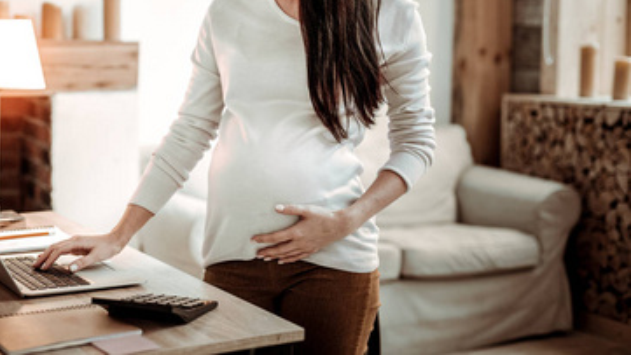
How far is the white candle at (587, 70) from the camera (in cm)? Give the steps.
Edge pixels: (588, 44), (586, 97)
Real size ≈ 23.5 cm
Apparent size = √((588 - 586)² + (97 - 44)²) = 53 px
Focal length ≈ 920 px
Depth = focal length · real size / apparent size = 920 · 23.5 / 53 = 407.9 cm
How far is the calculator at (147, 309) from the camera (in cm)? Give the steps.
Edge pixels: (91, 298), (208, 313)
Real size ≈ 17.2 cm
Apparent size = √((208 - 91)² + (313 - 298)²) = 118 px
Depth = focal length · real size / apparent size = 920 · 17.2 / 118 = 134.1 cm
